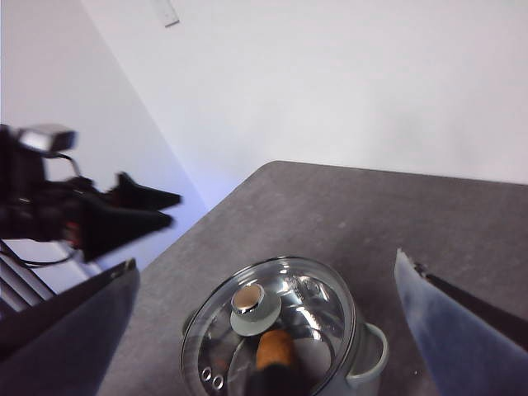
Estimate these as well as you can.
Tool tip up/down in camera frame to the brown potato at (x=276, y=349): down
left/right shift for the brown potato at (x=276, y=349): right: 0.3 inches
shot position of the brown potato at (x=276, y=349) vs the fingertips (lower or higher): lower
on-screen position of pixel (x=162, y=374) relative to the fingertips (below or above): below
